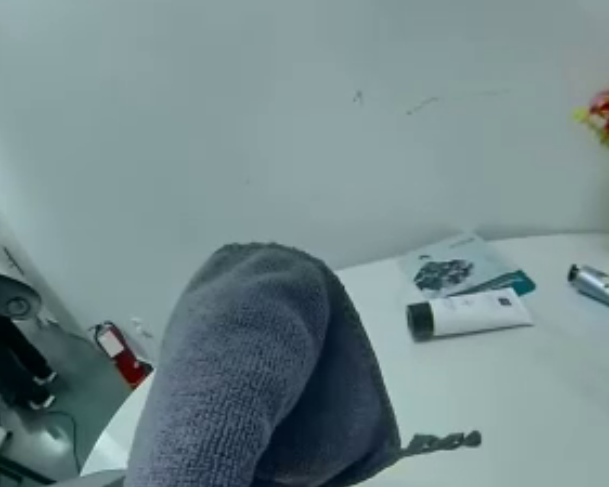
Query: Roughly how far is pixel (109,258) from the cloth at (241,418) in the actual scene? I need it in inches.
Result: Estimated: 50.5 in.
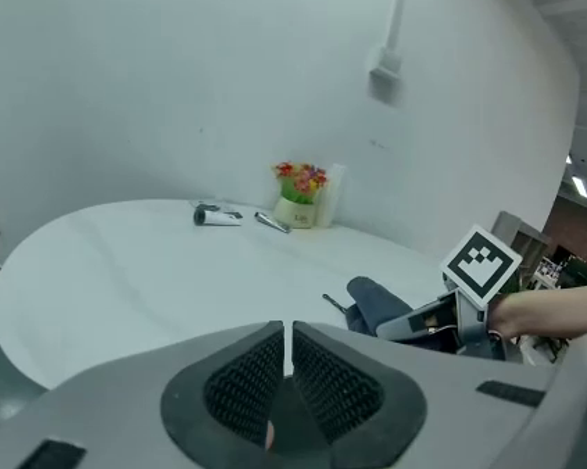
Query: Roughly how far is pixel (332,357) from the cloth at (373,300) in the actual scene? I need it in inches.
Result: Estimated: 9.8 in.
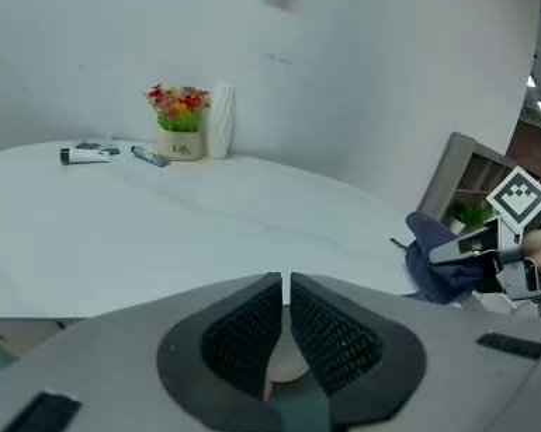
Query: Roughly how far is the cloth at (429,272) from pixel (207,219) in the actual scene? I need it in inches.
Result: Estimated: 15.2 in.
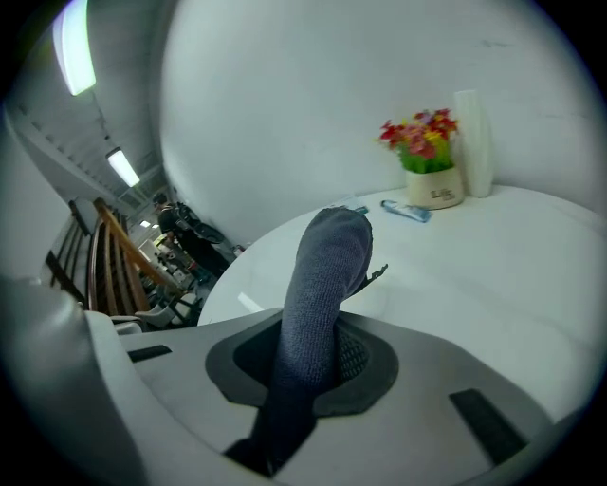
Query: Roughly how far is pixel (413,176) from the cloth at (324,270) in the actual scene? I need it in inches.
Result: Estimated: 11.7 in.
